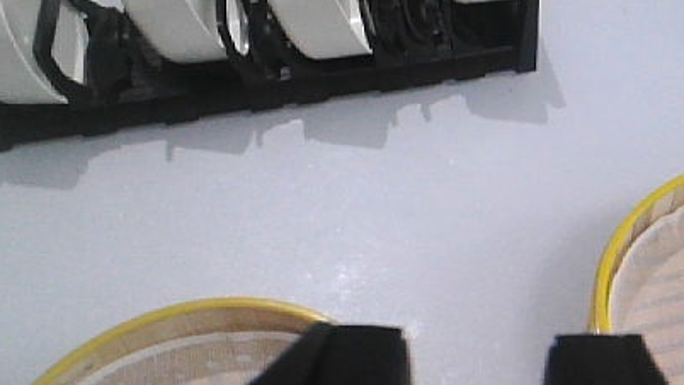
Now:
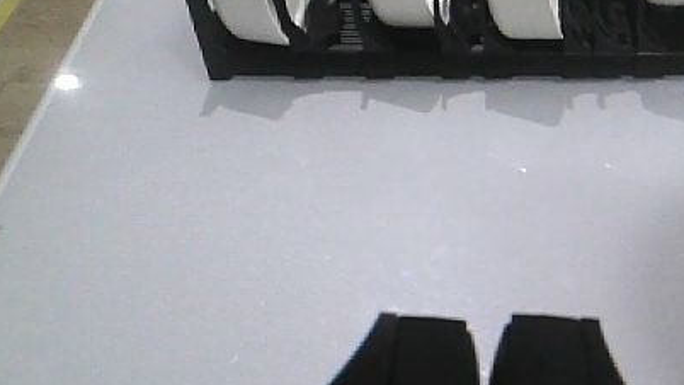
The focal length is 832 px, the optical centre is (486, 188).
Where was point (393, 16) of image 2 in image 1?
[180, 54]
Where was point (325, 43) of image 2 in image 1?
[113, 91]
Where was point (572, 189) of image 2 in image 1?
[405, 218]
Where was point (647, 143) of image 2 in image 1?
[476, 152]
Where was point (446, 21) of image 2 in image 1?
[244, 49]
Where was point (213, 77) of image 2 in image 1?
out of view
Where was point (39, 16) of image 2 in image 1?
out of view
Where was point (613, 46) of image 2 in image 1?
[427, 52]
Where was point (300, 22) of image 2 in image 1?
[79, 73]
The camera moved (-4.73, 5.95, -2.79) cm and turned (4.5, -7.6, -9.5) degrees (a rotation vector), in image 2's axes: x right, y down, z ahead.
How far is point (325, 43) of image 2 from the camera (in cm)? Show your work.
In image 1: (113, 91)
Lens distortion: small
Corrected for the turn = (113, 91) rotated by (-4.5, 7.6, 9.5) degrees = (255, 112)
Disparity in x = 255 − 325 = -70 px
Pixels from centre = 255 − 486 = -231 px
Depth = (focal length × move right − pixels from centre × move ahead) / disparity = (832 × (-4.73) − (-231) × (-2.79)) / (-70) = (-3935.36 − 644.49) / (-70) = -4579.85 / (-70) = 65.4 cm
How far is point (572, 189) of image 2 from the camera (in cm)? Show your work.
In image 1: (405, 218)
Lens distortion: small
Corrected for the turn = (405, 218) rotated by (-4.5, 7.6, 9.5) degrees = (506, 279)
Disparity in y = 279 − 189 = 90 px
Pixels from centre = 279 − 188 = 91 px
Depth = (focal length × move down − pixels from centre × move ahead) / disparity = (832 × 5.95 − 91 × (-2.79)) / 90 = (4950.4 − (-253.89)) / 90 = 5204.29 / 90 = 57.8 cm
